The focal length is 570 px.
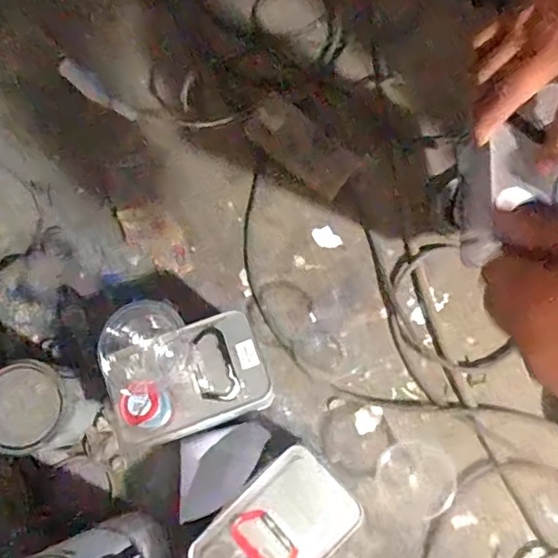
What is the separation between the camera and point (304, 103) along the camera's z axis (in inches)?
35.46

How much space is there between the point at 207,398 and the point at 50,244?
14.73 inches

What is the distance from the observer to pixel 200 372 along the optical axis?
653 mm

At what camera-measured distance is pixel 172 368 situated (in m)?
0.65

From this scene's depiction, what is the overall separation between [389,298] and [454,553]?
0.36 m

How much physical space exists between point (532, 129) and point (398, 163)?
50.7 centimetres

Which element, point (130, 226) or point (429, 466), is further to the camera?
point (130, 226)

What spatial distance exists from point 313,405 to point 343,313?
14.1 cm

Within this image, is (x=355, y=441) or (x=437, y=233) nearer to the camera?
(x=355, y=441)

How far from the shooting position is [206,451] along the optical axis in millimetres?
736

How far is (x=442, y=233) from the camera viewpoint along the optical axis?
865 mm

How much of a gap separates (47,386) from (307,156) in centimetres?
51.2

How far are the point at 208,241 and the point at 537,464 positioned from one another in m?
0.56

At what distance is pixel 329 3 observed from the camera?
93.2cm

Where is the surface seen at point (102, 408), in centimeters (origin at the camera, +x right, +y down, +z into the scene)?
(-24.4, 18.0, 78.9)

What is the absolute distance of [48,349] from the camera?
2.722ft

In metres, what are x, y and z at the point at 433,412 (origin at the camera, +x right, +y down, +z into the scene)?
(0.215, 0.186, 0.793)

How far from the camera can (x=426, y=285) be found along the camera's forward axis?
0.85m

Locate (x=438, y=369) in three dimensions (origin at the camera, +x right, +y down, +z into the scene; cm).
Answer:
(23.0, 13.0, 81.8)

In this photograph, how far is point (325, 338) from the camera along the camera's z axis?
830 millimetres

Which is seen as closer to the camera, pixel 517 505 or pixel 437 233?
pixel 517 505
